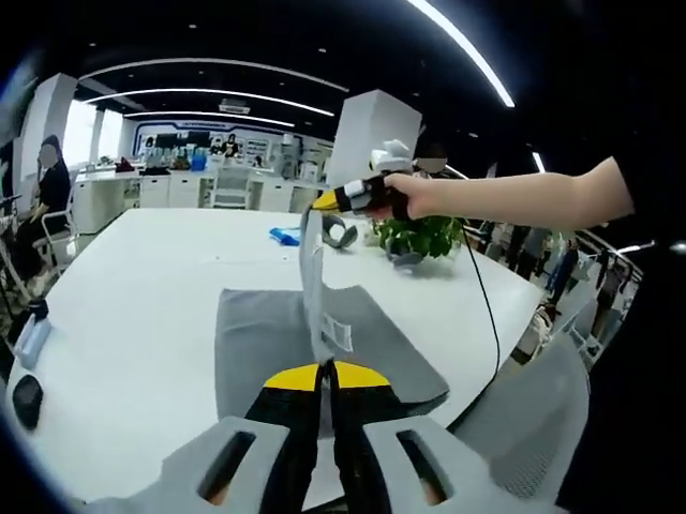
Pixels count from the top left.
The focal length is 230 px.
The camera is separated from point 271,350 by 0.33 m.
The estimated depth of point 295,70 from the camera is 2.75 m.
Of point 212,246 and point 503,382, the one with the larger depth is point 212,246.
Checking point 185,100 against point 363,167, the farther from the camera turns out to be point 185,100.
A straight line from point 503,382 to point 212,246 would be 0.83 m long.
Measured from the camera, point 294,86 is 3.44 m away.
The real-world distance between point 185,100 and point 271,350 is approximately 6.59 m.
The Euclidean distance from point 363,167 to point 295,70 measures 2.15 m.
